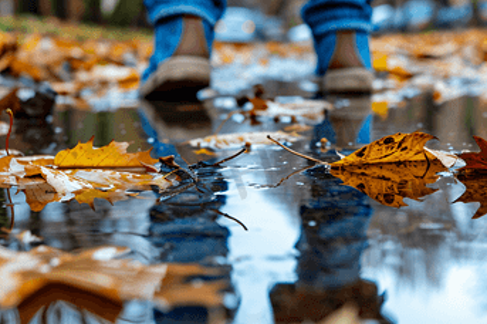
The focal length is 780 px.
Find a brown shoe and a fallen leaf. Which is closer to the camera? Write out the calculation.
Brown shoe: pixel (182, 66), depth ≈ 113.0 cm
Fallen leaf: pixel (83, 280), depth ≈ 46.1 cm
Depths: 46.1 < 113.0
Answer: fallen leaf
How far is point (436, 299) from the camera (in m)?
0.455
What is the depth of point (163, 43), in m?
1.172
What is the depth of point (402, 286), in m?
0.466
